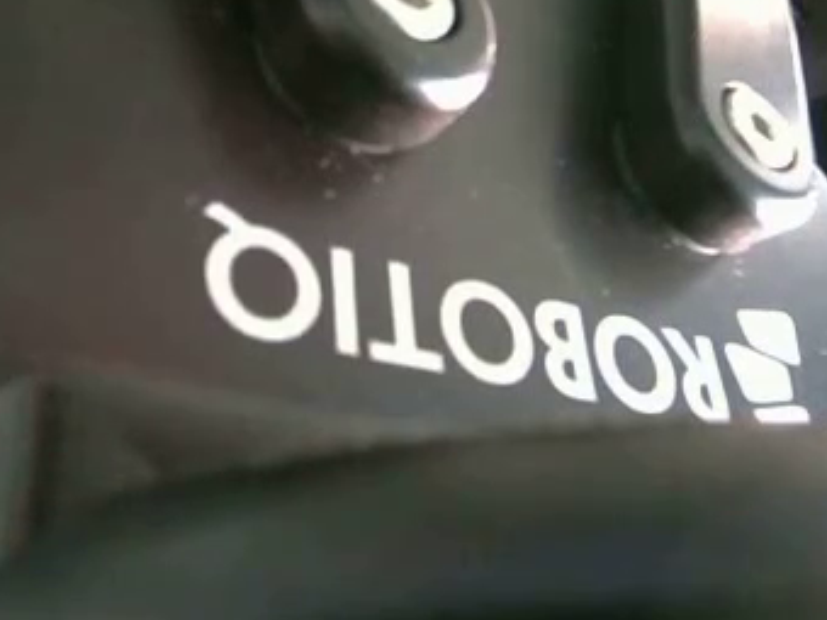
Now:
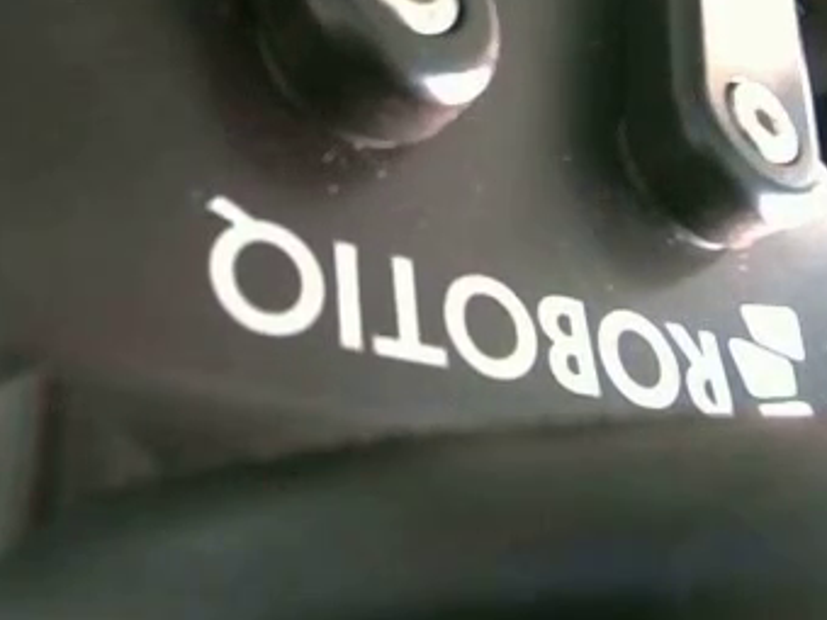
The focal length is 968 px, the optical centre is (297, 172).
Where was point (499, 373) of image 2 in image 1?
moved
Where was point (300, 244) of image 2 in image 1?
moved
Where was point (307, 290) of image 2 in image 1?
moved
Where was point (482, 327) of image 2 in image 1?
moved
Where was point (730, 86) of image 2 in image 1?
moved
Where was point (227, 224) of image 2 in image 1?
moved
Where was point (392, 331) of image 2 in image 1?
moved
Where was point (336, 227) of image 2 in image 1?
moved
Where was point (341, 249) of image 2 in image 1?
moved
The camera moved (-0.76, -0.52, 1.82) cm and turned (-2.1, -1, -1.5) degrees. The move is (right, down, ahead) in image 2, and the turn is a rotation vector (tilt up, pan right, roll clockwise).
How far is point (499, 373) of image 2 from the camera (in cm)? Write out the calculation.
In image 1: it moved, so can't triangulate
Depth ≈ 8.1 cm
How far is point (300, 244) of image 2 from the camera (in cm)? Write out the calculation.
In image 1: it moved, so can't triangulate
Depth ≈ 7.8 cm
